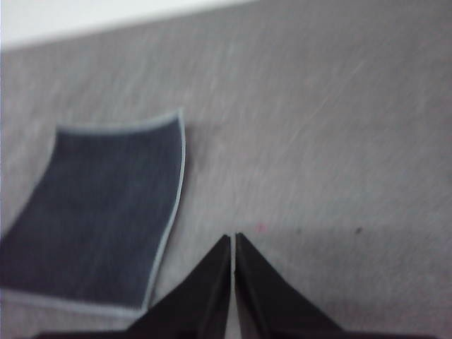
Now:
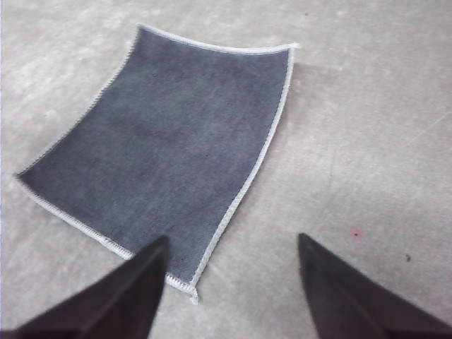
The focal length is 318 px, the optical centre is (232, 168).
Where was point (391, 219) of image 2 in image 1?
[280, 208]
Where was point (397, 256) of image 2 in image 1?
[291, 232]
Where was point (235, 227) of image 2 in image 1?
[171, 254]
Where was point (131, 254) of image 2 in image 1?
[87, 308]
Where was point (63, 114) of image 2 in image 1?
[1, 215]
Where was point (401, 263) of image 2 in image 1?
[295, 236]
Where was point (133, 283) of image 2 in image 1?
on the gripper
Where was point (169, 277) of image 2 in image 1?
[122, 310]
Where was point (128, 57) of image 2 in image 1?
[52, 153]
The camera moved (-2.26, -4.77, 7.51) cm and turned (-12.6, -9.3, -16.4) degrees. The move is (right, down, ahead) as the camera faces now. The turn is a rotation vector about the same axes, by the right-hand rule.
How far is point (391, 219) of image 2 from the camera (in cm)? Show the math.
Match in image 1: (280, 208)
Lens distortion: small
Corrected for the turn = (280, 208) rotated by (12.6, 9.3, 16.4) degrees = (330, 159)
Parallax in x = 330 − 391 = -61 px
Pixels from centre = 330 − 232 = 98 px
Depth = (focal length × move right − pixels from centre × move ahead) ÷ parallax = (318 × (-2.26) − 98 × 7.51) ÷ (-61) = (-718.68 − 735.98) ÷ (-61) = -1454.66 ÷ (-61) = 23.8 cm
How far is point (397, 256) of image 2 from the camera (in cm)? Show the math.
Match in image 1: (291, 232)
Lens distortion: small
Corrected for the turn = (291, 232) rotated by (12.6, 9.3, 16.4) degrees = (333, 185)
Parallax in y = 185 − 256 = -71 px
Pixels from centre = 185 − 168 = 17 px
Depth = (focal length × move down − pixels from centre × move ahead) ÷ parallax = (318 × (-4.77) − 17 × 7.51) ÷ (-71) = (-1516.86 − 127.67) ÷ (-71) = -1644.53 ÷ (-71) = 23.2 cm
